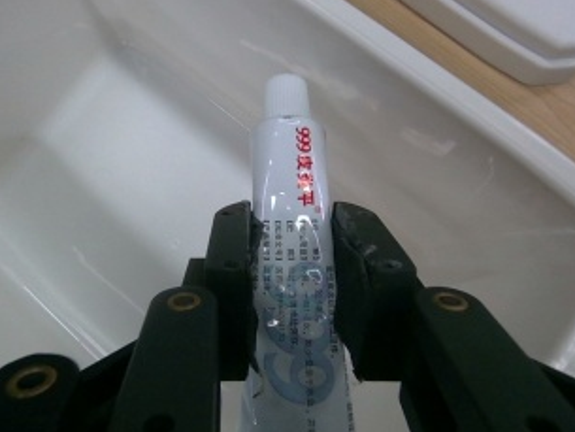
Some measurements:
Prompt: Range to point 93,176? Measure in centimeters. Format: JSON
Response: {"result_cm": 22.9}

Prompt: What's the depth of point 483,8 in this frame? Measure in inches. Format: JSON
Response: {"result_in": 8.3}

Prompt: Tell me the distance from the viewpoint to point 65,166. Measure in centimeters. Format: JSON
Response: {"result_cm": 23.0}

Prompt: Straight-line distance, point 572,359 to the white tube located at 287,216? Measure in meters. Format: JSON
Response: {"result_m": 0.070}

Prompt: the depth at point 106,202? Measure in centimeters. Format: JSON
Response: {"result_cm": 22.7}

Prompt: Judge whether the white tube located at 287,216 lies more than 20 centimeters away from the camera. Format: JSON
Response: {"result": false}

